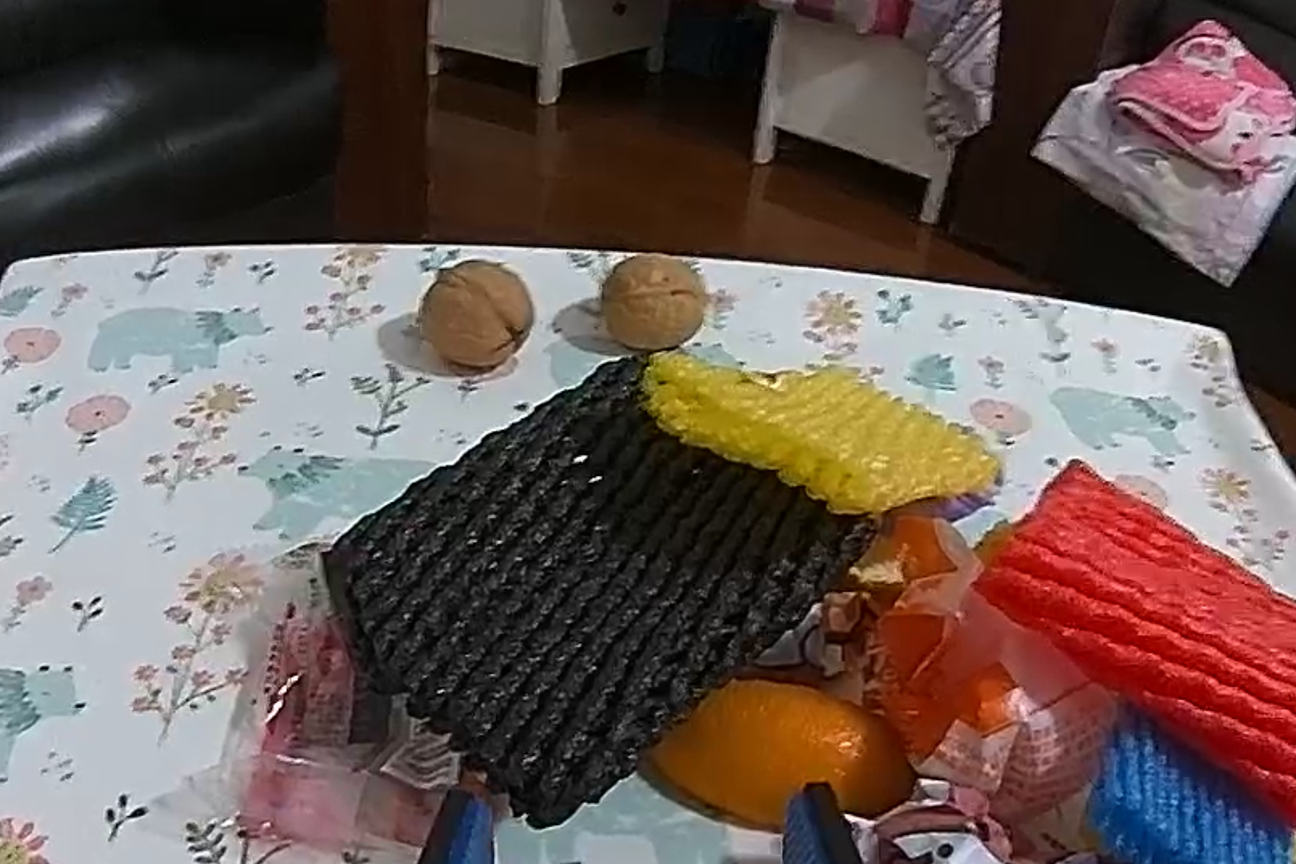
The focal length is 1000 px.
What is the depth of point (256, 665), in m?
0.23
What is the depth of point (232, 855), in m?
0.19
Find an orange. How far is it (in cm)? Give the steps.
Location: (754, 744)
Endpoints: (772, 830), (793, 685)
Size in pixels = sqrt((793 - 772)^2 + (830 - 685)^2) = 147 px
True size ≈ 3.1 cm
Depth = focal length * true size / size in pixels = 1000 * 3.1 / 147 = 21.1 cm
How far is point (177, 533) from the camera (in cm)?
25.4
